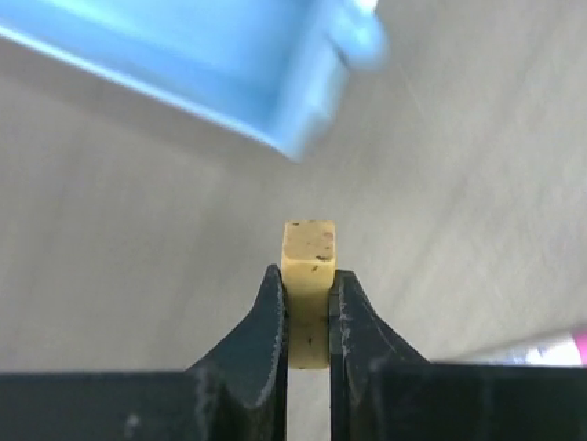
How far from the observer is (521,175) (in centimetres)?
22.0

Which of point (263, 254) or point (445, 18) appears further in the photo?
point (263, 254)

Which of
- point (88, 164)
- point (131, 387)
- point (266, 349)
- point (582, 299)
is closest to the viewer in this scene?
point (131, 387)

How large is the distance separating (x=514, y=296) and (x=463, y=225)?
0.04 m

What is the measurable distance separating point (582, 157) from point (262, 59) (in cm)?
13.7

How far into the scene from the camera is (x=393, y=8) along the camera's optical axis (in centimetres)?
21.1

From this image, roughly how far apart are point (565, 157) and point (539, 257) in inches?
1.73

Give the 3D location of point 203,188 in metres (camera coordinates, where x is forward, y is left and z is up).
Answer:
(0.244, 0.040, 0.014)

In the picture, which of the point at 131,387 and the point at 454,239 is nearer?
the point at 131,387

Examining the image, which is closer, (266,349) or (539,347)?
(266,349)

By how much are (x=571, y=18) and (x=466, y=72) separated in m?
0.04

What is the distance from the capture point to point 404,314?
245mm

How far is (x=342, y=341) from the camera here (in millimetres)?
94

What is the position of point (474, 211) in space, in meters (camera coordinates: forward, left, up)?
(0.227, -0.078, 0.004)

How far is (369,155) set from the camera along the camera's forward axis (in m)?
0.23

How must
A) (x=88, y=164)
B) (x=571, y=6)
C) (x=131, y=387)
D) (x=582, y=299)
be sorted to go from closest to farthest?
1. (x=131, y=387)
2. (x=571, y=6)
3. (x=582, y=299)
4. (x=88, y=164)

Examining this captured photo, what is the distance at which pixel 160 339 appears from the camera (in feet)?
0.88

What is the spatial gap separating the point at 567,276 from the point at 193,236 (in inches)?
6.57

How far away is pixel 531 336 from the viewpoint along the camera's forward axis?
9.35 inches

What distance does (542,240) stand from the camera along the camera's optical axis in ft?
0.74

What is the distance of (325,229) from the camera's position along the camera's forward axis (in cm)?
13.9

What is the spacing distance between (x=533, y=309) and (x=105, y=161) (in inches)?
7.98

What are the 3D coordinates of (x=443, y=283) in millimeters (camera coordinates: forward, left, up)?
(238, -67, -28)
